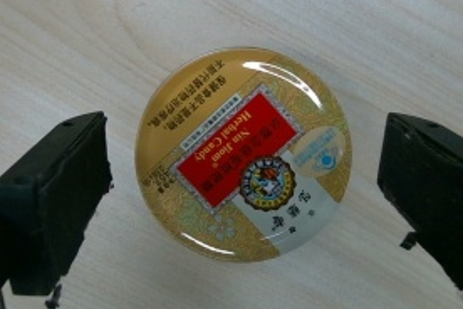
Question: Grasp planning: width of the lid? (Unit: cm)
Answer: 7 cm.

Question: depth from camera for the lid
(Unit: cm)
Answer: 12 cm.

